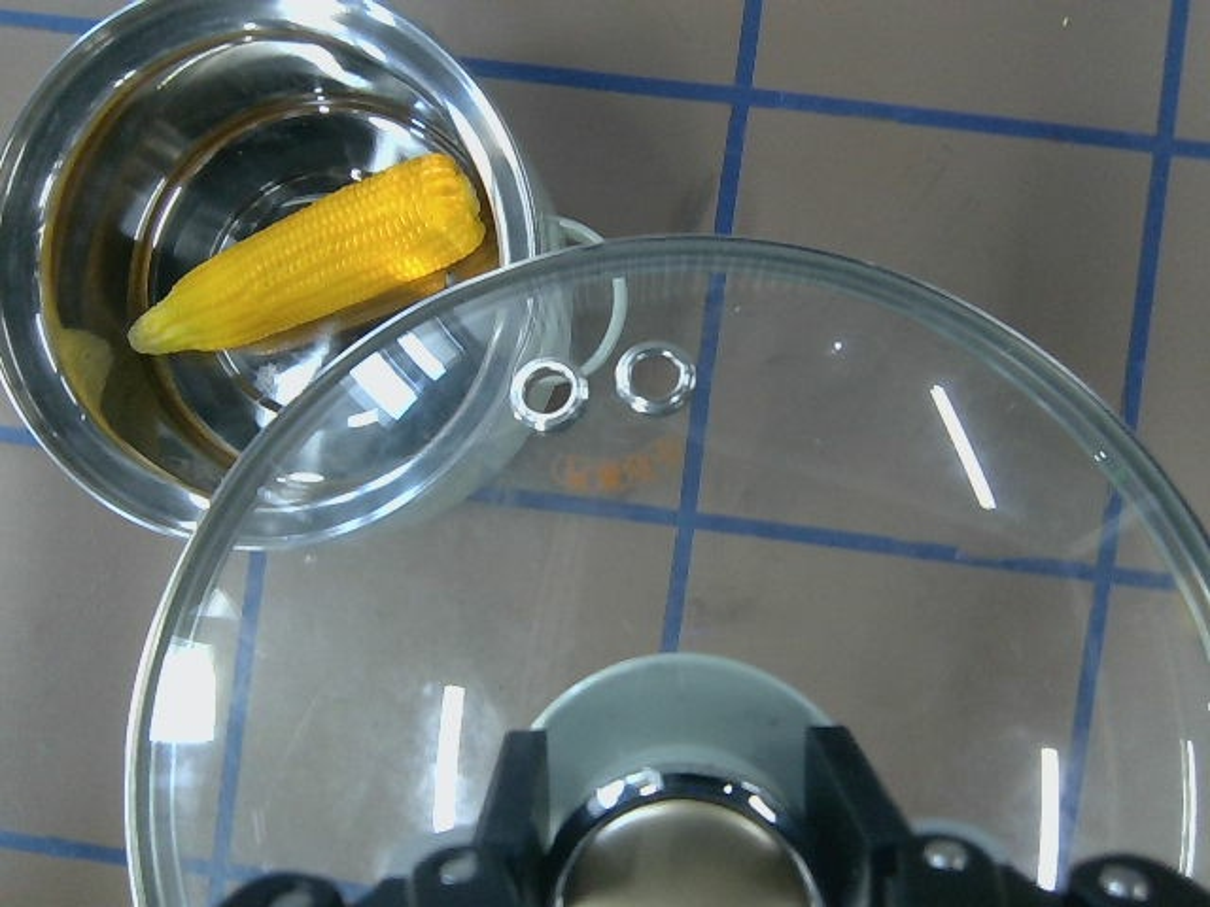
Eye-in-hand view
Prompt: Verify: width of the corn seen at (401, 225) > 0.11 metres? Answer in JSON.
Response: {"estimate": false}

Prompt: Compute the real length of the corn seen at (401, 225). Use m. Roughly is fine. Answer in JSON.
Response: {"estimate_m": 0.18}

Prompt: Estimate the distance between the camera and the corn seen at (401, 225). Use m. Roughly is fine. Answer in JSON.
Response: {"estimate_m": 0.41}

